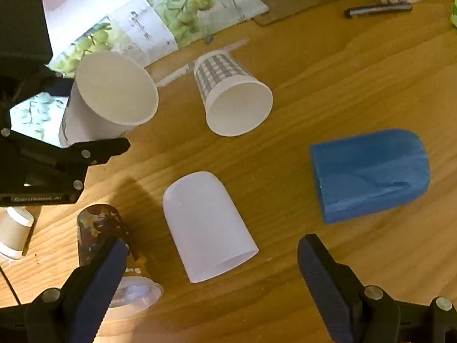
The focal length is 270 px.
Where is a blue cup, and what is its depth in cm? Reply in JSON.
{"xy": [367, 173], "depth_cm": 18.3}
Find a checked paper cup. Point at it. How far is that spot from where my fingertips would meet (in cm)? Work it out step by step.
Where the fingertips would meet: at (215, 241), depth ~ 12.9 cm
Checked paper cup: at (231, 94), depth ~ 25.5 cm
Forward = object depth - fingertip depth = 25.5 - 12.9 = 12.6 cm
Right of the fingertips ~ 1.6 cm
Down from the fingertips ~ -10.7 cm
Total distance = sqrt(forward**2 + right**2 + down**2) = sqrt(12.6**2 + 1.6**2 + (-10.7)**2) = 16.6 cm
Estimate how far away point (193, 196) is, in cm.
23.9
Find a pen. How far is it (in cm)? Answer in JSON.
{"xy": [378, 9], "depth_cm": 27.8}
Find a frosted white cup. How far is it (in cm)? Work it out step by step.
Position in the image: (209, 225)
Edge pixels: (173, 240), (236, 208)
Apparent size = sqrt((236 - 173)**2 + (240 - 208)**2) = 71 px
Actual size ~ 6.4 cm
Distance from the camera = focal length * actual size / apparent size = 270 * 6.4 / 71 = 24.3 cm
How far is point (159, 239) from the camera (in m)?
0.296
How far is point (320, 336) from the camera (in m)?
0.199
